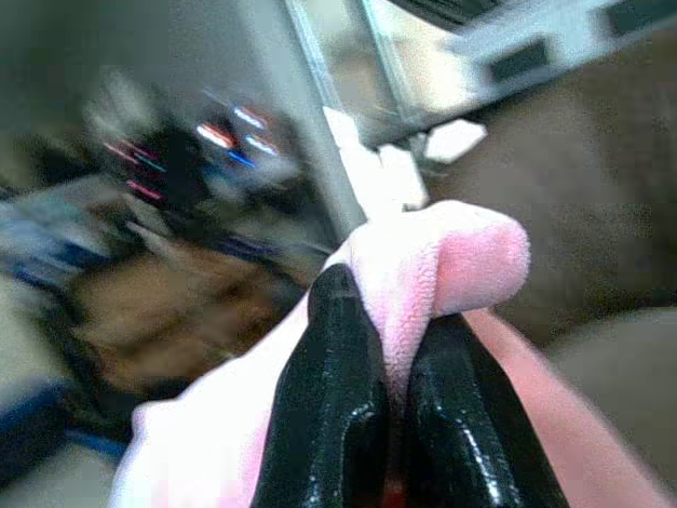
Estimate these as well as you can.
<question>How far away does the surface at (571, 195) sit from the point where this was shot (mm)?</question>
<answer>581 mm.</answer>
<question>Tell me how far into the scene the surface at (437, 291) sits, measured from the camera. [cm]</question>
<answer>7.1 cm.</answer>
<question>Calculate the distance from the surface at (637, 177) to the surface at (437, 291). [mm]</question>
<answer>615 mm.</answer>
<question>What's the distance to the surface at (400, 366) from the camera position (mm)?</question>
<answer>67 mm.</answer>
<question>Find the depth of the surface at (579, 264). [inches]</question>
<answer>22.8 in.</answer>
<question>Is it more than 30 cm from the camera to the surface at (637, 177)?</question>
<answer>Yes.</answer>
